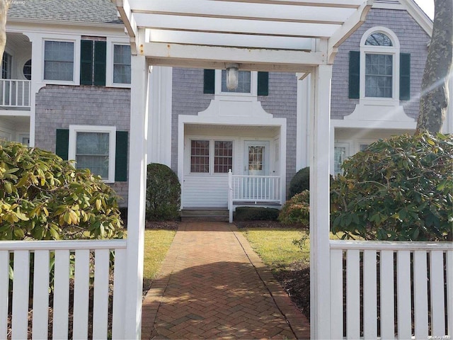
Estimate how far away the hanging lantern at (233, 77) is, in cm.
320.1
